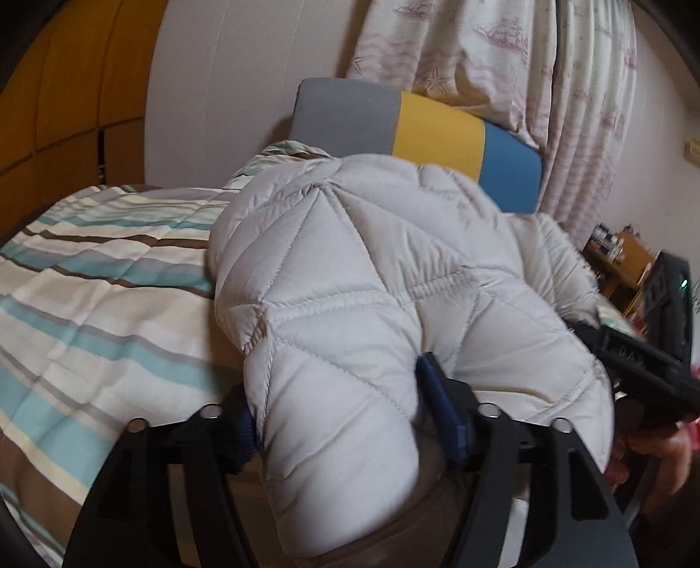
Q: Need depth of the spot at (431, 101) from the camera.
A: ~86.3 cm
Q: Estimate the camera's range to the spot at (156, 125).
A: ~98.9 cm
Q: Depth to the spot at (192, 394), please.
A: ~15.8 cm
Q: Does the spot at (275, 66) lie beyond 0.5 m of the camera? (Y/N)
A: Y
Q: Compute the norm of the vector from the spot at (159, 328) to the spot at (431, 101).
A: ~115.9 cm
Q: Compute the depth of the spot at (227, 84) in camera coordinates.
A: ~92.5 cm
